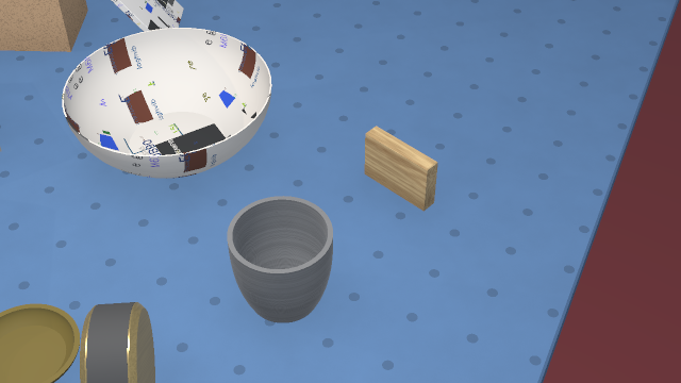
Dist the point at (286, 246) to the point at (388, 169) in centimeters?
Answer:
12 centimeters
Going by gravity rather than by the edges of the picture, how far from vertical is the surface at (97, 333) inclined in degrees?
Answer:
86°
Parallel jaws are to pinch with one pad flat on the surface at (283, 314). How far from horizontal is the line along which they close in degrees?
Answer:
16°
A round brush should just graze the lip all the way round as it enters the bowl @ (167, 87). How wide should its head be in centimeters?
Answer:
17 centimeters
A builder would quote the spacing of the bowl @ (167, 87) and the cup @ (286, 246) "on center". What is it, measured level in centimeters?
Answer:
20 centimeters
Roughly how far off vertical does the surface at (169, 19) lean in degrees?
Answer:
37°
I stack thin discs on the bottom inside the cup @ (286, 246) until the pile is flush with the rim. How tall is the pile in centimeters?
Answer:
7 centimeters
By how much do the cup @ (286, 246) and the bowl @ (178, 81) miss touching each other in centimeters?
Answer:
8 centimeters
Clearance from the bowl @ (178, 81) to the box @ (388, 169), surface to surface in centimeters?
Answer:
8 centimeters
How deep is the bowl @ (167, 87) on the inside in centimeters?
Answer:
6 centimeters
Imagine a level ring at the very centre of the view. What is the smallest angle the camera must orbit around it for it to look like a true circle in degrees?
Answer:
46°
